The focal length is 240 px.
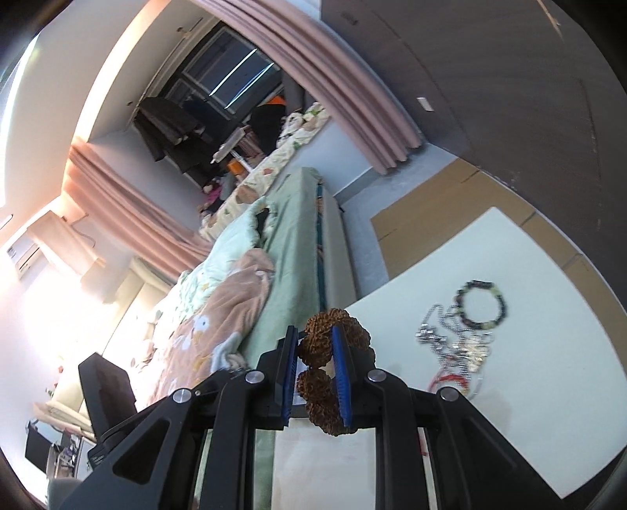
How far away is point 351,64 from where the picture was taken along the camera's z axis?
109.2cm

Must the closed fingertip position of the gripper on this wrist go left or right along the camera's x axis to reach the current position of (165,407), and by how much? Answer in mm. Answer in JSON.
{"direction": "left", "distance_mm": 50}

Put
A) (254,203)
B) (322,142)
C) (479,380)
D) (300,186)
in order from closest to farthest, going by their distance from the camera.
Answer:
(479,380), (254,203), (300,186), (322,142)

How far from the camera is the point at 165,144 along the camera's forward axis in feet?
5.657

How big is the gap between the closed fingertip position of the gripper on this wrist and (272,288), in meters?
0.564

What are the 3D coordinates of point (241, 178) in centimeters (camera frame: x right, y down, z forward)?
(-60.2, -75.9, 186.5)

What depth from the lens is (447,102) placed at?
74.2cm

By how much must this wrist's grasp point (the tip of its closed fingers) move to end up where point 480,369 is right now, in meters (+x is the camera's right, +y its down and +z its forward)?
(0.169, 0.065, 0.055)

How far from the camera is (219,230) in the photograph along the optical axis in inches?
79.59

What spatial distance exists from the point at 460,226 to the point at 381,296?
76.0 centimetres

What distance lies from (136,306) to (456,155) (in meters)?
2.993

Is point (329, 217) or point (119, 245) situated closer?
point (329, 217)

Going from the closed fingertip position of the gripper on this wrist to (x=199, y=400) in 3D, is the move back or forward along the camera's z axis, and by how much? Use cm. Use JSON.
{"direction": "back", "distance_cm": 6.0}

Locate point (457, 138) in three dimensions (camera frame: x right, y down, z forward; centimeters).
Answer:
(74.6, -67.3, 94.8)

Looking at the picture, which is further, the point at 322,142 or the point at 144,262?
the point at 144,262

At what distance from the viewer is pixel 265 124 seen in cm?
177.7

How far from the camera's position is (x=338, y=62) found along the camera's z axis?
1.095 m

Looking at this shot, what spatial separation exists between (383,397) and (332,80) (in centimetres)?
163.3

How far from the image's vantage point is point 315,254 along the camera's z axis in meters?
0.855

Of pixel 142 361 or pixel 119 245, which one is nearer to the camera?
pixel 142 361

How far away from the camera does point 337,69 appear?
111.2cm

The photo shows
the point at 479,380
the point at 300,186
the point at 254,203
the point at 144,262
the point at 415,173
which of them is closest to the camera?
the point at 479,380

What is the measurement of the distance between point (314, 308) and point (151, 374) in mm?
1130

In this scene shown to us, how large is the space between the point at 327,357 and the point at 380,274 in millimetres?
1005

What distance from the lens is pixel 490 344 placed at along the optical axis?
0.627ft

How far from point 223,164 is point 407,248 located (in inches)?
86.42

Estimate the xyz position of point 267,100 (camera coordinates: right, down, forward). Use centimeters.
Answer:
(-48.9, -181.6, 210.4)
